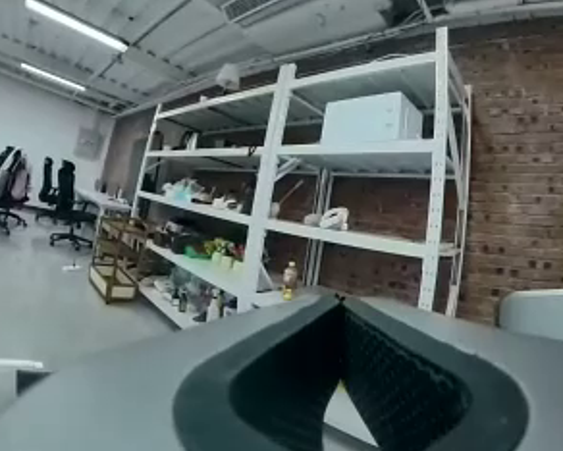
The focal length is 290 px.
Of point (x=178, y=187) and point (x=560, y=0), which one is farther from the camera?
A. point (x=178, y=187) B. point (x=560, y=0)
A
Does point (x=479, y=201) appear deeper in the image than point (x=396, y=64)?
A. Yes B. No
A
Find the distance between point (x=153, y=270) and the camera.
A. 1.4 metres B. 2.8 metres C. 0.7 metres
B
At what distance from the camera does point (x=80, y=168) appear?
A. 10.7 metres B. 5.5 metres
B
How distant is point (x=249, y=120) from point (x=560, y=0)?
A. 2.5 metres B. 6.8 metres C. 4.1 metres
A
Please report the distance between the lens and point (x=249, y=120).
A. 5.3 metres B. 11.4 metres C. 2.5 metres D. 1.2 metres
C
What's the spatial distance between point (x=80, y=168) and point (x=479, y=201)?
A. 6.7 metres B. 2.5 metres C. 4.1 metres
A
